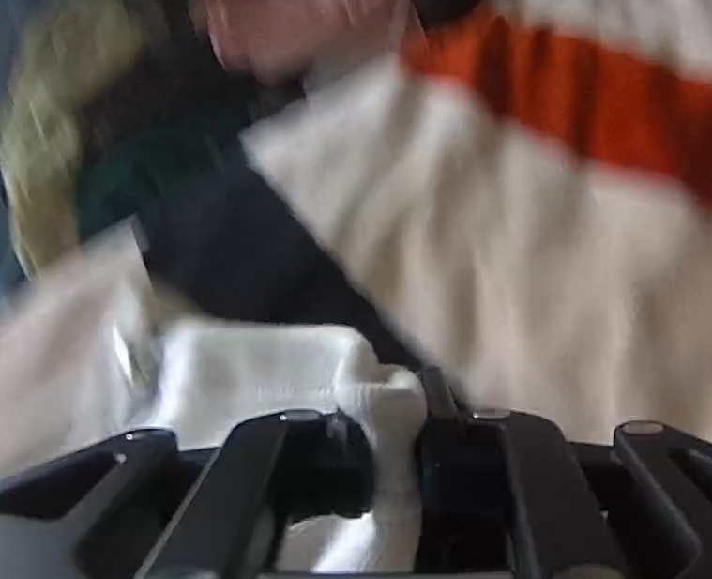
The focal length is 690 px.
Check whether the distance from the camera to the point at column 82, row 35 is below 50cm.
no
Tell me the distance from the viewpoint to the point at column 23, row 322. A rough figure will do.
I'd estimate 41cm.
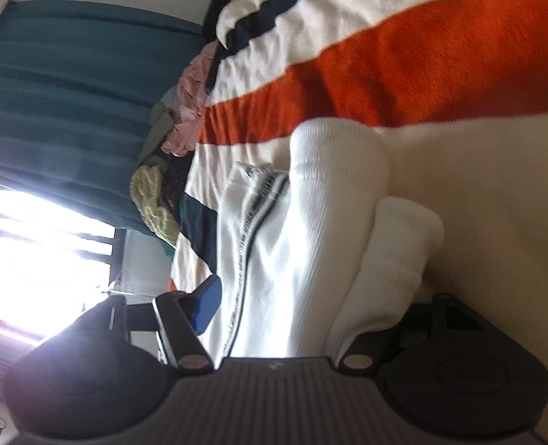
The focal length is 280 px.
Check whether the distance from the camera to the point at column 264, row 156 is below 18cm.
no
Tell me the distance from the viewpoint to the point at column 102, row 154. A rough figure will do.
I'd estimate 141cm.
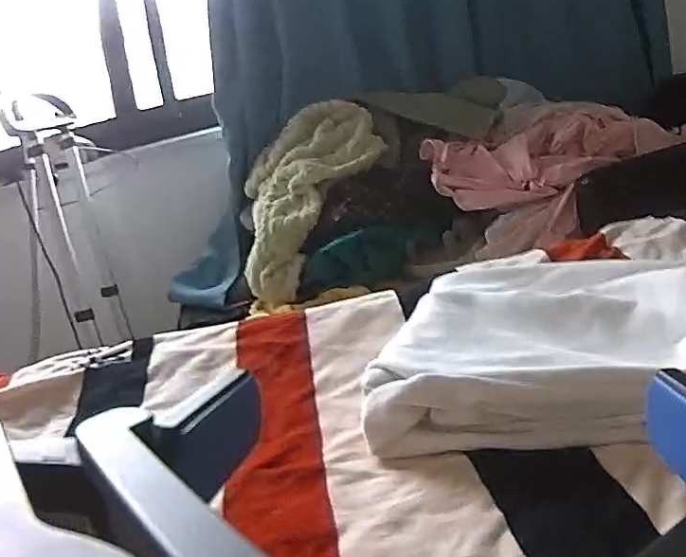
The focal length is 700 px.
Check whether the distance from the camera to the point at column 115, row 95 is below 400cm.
yes
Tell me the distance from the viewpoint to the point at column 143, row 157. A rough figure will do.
I'd estimate 190cm.
